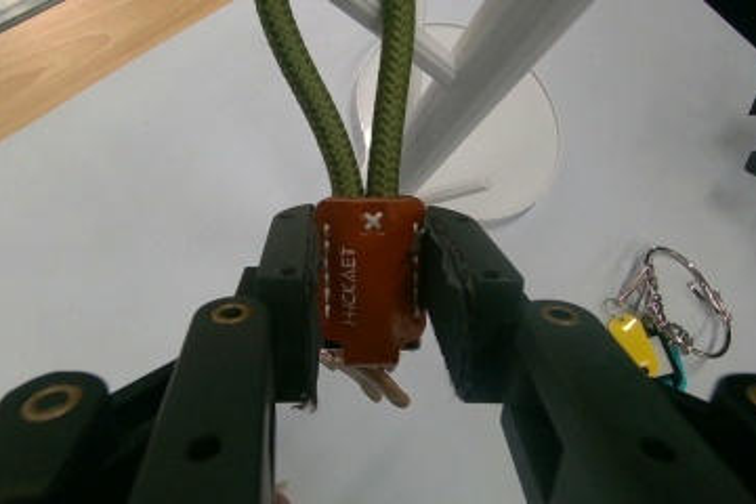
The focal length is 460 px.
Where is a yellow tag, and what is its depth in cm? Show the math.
Position in the image: (624, 326)
Edge pixels: (617, 316), (656, 368)
Apparent size = √((656 − 617)² + (368 − 316)²) = 65 px
True size ≈ 4.4 cm
Depth = focal length × true size ÷ apparent size = 460 × 4.4 ÷ 65 = 31.1 cm
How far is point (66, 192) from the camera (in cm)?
27.6
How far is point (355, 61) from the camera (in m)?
0.35
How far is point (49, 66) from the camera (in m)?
0.31
